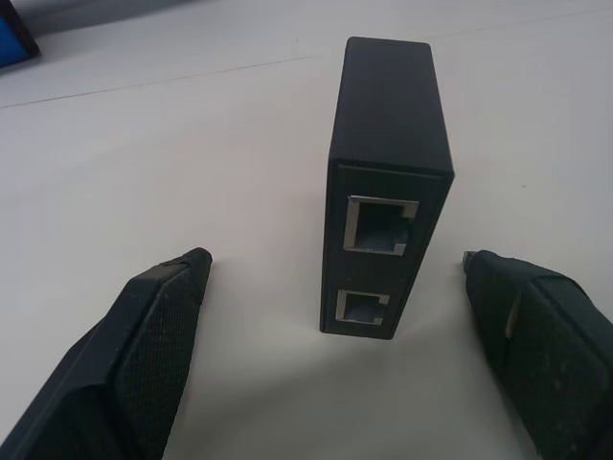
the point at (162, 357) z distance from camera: 69 mm
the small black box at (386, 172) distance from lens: 60 mm
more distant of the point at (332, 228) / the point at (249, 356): the point at (249, 356)
